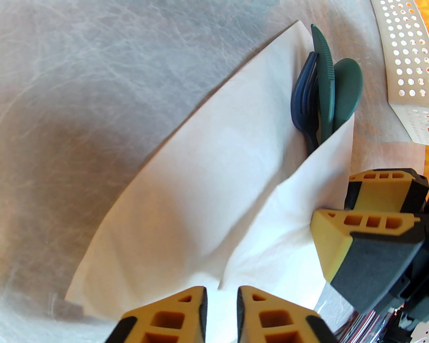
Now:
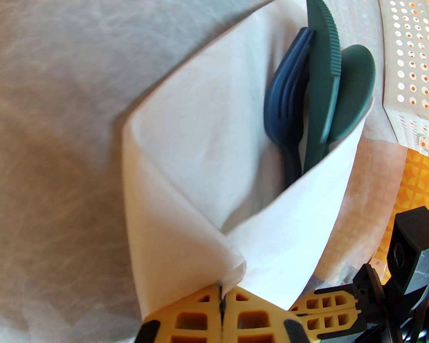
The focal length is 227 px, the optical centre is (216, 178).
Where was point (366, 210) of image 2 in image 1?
hidden
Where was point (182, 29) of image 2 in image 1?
[229, 55]
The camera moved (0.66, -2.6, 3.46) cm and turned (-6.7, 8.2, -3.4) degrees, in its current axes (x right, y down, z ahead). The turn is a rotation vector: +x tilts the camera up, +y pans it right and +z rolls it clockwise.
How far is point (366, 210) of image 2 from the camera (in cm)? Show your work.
In image 1: hidden, so can't triangulate
Estimated depth ≈ 22.8 cm
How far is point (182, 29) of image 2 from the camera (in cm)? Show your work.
In image 1: (229, 55)
Lens distortion: too large to triangulate
Estimated depth ≈ 5.3 cm
